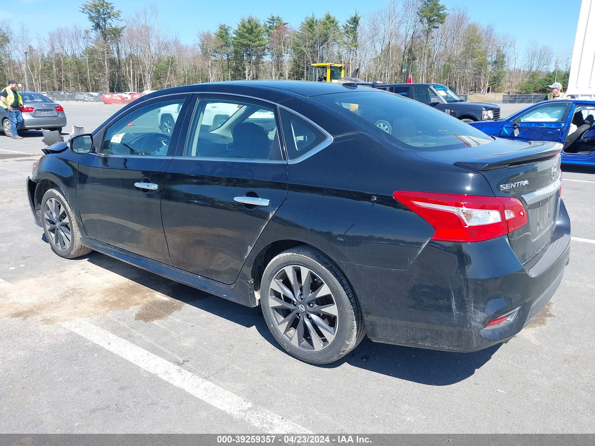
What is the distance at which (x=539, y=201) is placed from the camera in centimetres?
272

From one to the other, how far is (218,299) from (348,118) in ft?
6.76

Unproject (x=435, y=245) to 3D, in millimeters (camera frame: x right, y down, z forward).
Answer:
(696, 113, 2365)

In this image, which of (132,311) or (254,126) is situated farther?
(132,311)

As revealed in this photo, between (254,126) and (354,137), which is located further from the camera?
(254,126)

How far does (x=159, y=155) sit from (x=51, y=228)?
6.85ft

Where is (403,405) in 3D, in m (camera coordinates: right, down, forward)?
(0.60, 1.03, 2.64)

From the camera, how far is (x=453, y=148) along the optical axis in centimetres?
288

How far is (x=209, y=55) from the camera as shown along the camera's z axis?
75.4 meters

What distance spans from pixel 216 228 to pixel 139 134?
4.67ft

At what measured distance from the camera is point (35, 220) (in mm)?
5215

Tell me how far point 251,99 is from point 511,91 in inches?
3286

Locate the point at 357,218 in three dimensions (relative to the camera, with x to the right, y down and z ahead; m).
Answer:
(0.33, -0.02, 2.57)

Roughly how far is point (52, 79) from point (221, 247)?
295 ft

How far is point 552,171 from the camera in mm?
2914

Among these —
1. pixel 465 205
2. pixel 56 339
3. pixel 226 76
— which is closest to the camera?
pixel 465 205

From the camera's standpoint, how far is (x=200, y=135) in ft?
11.4

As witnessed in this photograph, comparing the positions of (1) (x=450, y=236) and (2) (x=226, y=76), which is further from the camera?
(2) (x=226, y=76)

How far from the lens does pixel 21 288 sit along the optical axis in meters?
4.29

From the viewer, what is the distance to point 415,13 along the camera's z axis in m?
63.4

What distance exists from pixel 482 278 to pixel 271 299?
1.35m

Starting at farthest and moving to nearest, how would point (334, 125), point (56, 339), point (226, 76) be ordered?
point (226, 76) > point (56, 339) > point (334, 125)

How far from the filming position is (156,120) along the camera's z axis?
405cm
